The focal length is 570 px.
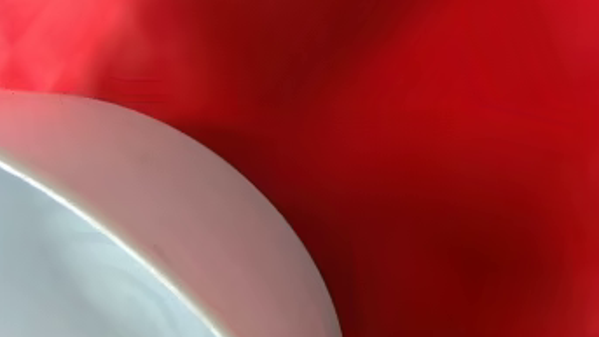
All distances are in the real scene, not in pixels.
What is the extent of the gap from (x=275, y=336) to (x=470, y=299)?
0.044 m

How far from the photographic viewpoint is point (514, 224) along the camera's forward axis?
9.3 centimetres

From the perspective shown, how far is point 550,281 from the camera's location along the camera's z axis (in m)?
0.093

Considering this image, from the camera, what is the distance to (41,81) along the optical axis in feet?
0.430

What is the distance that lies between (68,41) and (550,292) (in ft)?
0.350

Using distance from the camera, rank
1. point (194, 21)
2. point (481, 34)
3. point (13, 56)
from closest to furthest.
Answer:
point (481, 34)
point (194, 21)
point (13, 56)

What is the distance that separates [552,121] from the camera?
0.280 ft

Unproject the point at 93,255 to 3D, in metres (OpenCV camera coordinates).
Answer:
(-0.045, 0.019, 0.128)

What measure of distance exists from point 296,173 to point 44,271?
2.50 inches

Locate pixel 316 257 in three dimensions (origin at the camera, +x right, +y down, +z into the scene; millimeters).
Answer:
(4, 18, 112)

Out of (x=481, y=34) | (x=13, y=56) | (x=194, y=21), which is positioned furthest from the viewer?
(x=13, y=56)

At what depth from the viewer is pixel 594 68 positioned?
0.080 metres

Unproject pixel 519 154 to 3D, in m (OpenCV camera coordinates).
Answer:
(0.036, -0.002, 0.089)

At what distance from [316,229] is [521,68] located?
4.8cm

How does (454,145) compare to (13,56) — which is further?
(13,56)

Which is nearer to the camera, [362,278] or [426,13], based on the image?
[426,13]

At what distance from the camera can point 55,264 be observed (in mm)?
129

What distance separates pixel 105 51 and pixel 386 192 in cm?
6.4

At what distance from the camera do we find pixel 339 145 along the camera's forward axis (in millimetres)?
102

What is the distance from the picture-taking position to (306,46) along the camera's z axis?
9.7 cm

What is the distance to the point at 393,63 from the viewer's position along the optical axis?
92 mm

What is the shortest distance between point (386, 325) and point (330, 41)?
55 mm

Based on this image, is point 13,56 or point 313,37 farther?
point 13,56
